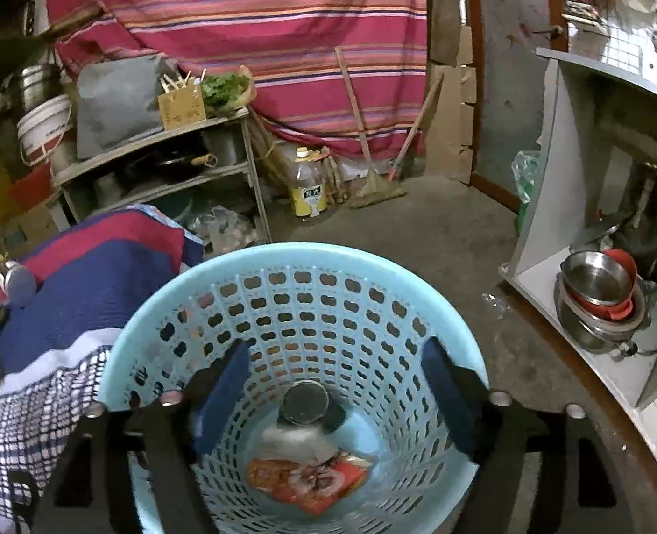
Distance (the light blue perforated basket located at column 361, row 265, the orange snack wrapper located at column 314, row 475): 22.5 centimetres
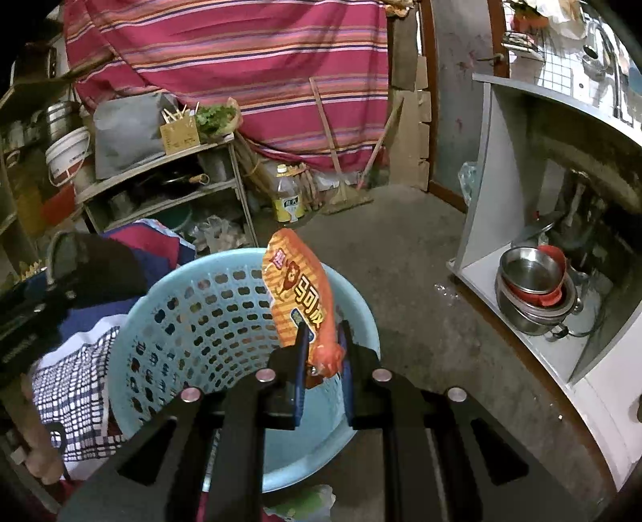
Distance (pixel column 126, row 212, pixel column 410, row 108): 177.4 centimetres
